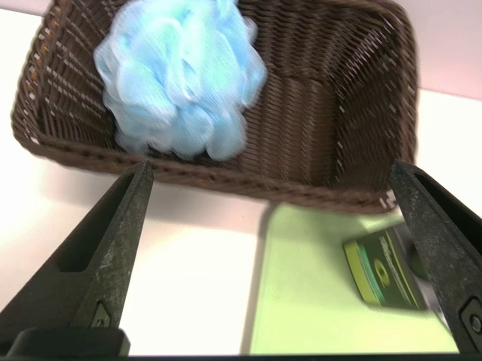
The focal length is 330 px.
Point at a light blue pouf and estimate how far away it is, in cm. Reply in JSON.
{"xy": [181, 79], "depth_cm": 22.9}
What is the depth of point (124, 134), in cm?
26.9
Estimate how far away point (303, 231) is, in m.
0.320
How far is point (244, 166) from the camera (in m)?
0.330
